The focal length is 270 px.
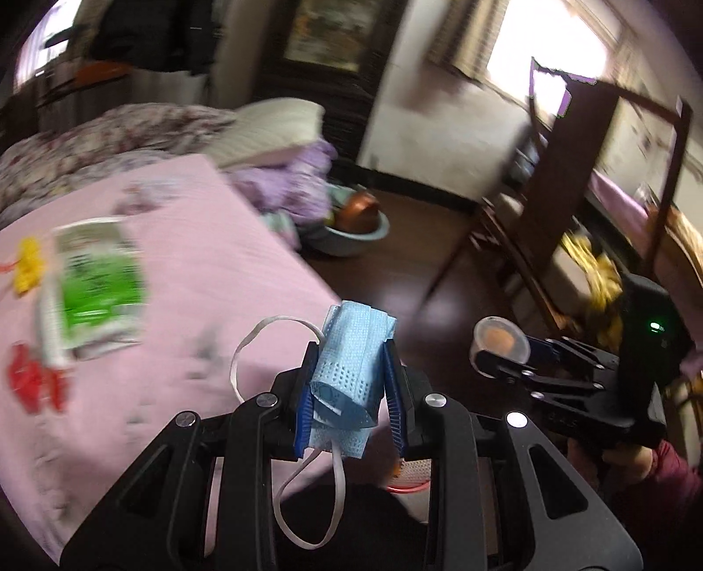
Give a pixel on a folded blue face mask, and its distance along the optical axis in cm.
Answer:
(349,374), 9.4 cm

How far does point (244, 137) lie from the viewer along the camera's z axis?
1.791 ft

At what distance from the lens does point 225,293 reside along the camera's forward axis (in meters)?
0.203

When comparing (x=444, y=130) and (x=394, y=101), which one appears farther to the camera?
(x=444, y=130)

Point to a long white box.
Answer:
(48, 325)

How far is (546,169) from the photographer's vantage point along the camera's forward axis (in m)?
0.510

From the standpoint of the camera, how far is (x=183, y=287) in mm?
193

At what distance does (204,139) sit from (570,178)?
107.0 centimetres

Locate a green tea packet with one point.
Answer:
[97,281]

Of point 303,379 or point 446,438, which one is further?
point 303,379

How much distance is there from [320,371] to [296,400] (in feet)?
0.054

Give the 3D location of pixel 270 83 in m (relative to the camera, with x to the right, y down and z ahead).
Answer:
(-0.367, -0.885, 0.935)

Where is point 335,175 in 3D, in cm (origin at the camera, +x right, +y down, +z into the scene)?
(-8.3, -52.5, 127.6)

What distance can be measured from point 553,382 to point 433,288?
0.948 metres

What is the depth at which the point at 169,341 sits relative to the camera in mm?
158

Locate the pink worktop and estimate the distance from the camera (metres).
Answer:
(198, 272), 0.208 metres

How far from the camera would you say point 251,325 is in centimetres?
19.1

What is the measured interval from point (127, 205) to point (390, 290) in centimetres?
89.7

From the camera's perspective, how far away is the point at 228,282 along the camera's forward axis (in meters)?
0.211

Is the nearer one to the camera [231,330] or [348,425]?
[348,425]

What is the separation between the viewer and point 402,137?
1411 mm
